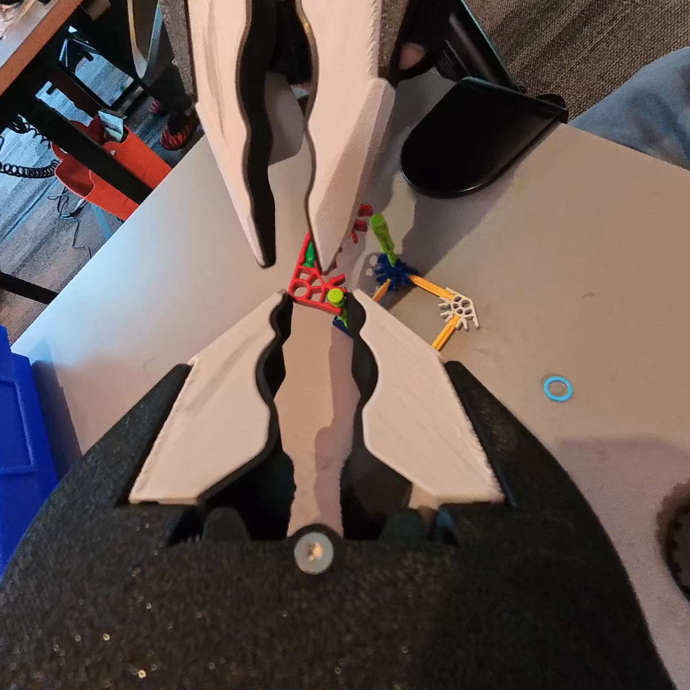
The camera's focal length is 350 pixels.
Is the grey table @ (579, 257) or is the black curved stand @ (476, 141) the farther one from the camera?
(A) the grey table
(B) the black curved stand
B

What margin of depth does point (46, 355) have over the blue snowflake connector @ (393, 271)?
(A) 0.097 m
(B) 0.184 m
A

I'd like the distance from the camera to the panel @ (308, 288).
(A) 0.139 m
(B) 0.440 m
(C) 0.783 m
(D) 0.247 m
A

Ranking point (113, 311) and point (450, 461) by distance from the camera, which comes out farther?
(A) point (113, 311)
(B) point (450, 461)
A

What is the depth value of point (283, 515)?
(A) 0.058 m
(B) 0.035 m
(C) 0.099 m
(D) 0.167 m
D

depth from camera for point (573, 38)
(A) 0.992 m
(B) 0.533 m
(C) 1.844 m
A

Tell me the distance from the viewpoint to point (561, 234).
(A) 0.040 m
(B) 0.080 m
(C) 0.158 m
C

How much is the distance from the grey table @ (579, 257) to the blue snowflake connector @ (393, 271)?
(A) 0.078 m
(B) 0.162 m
A

